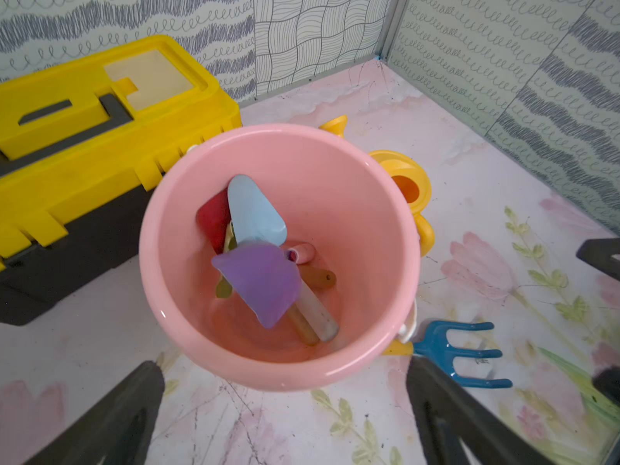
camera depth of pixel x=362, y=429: 30.7 centimeters
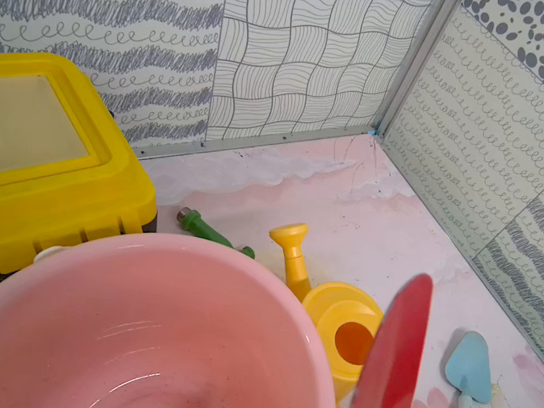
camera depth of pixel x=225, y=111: 63.2 centimeters
